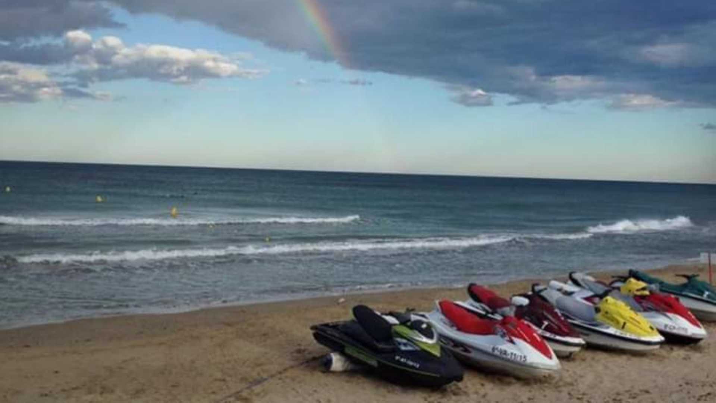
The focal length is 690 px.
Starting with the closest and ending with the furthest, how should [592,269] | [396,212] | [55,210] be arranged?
[592,269]
[55,210]
[396,212]

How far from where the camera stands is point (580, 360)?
9.06m

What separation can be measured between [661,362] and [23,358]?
829 centimetres

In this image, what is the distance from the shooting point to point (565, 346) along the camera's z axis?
8.79 meters

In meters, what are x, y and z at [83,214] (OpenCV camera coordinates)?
(-13.95, 0.65, 35.16)

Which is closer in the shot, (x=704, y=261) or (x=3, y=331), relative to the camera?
(x=3, y=331)

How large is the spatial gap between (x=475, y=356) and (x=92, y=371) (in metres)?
4.56

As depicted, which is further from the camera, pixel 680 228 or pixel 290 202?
pixel 290 202

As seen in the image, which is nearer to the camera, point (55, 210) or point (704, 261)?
point (704, 261)

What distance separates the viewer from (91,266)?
1794 cm

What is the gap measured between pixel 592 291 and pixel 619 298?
2.68ft

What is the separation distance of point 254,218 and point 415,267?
57.7 ft

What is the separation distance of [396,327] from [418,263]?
1302cm

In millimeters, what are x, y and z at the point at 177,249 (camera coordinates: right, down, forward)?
(-5724, 1518, 21891)

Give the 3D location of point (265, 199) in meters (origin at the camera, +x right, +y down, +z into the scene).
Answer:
(-7.68, -0.20, 57.50)

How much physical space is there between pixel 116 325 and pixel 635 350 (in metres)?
7.92

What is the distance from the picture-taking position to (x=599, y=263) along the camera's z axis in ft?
74.2

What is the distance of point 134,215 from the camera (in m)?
36.3

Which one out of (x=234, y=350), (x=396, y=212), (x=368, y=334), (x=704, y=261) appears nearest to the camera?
(x=368, y=334)

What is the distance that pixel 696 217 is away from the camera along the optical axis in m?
55.5

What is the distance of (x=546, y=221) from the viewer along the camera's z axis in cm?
4406

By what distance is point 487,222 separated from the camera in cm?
4178

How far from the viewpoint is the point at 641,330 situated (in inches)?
366
